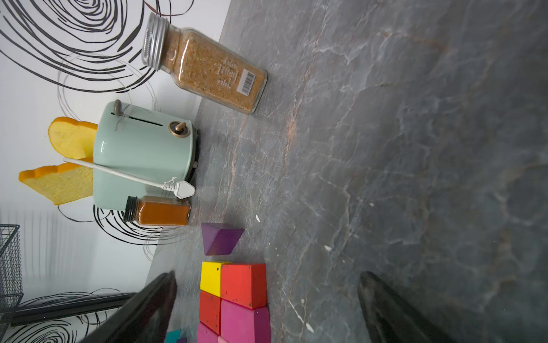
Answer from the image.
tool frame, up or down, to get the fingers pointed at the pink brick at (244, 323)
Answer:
down
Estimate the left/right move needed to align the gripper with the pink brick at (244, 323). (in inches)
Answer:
left 0.8 in
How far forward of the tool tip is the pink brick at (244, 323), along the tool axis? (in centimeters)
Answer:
2.3 cm
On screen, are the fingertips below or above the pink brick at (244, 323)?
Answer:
above
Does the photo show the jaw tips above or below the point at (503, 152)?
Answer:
below
